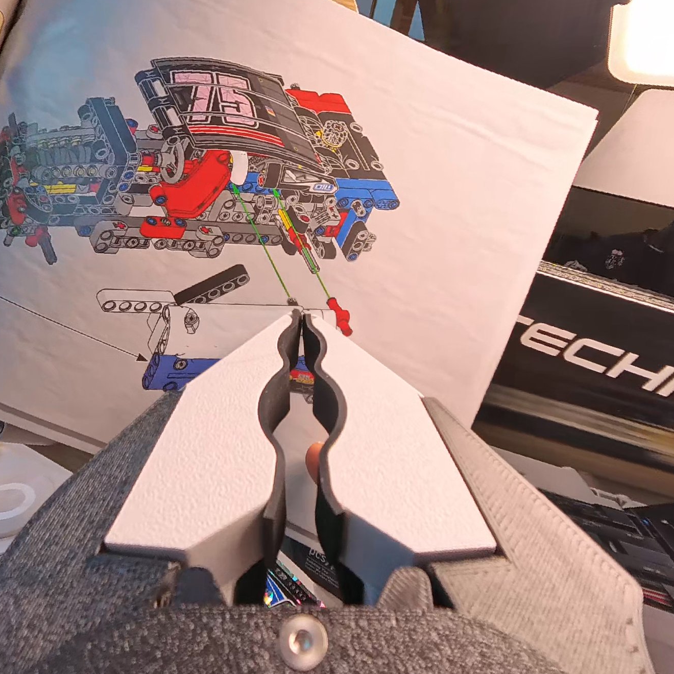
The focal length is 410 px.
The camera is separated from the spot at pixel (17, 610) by 51 millimetres.
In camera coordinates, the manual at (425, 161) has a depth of 161 millimetres.
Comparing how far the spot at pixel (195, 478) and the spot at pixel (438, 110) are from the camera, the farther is the spot at pixel (438, 110).
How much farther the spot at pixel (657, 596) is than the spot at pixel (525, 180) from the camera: 42 millimetres.
